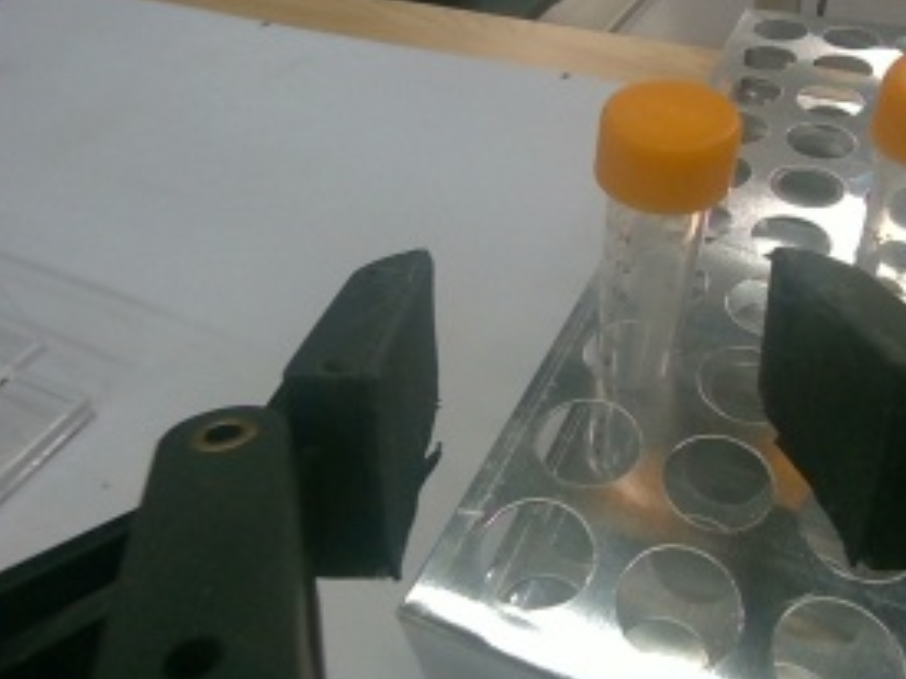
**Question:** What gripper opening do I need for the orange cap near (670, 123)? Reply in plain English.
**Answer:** It measures about 0.020 metres.

